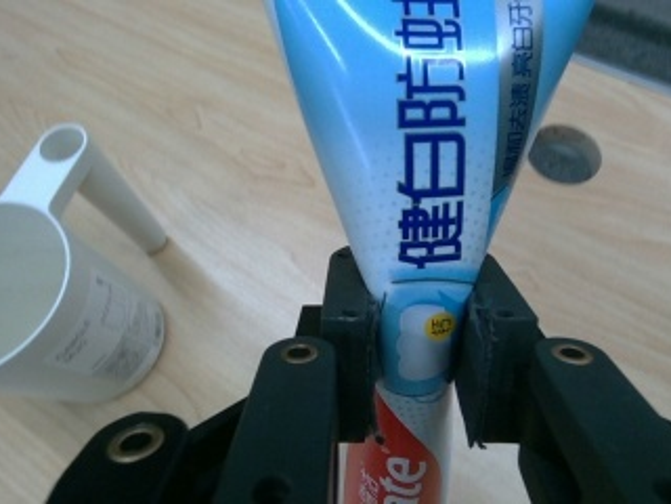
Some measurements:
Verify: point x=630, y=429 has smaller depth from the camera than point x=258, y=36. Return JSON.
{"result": true}
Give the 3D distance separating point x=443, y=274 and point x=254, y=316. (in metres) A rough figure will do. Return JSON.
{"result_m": 0.20}
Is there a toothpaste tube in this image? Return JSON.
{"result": true}
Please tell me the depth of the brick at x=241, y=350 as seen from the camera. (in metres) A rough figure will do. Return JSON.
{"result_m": null}
